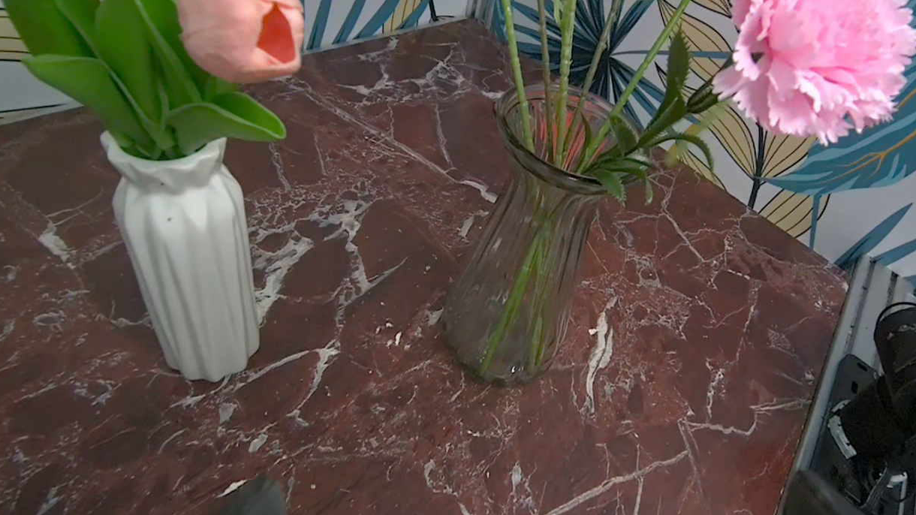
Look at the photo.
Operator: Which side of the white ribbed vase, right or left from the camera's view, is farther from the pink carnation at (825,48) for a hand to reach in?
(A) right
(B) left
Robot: B
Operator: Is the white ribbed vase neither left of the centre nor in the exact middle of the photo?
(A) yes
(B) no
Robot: B
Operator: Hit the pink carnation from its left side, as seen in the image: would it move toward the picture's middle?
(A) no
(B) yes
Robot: A
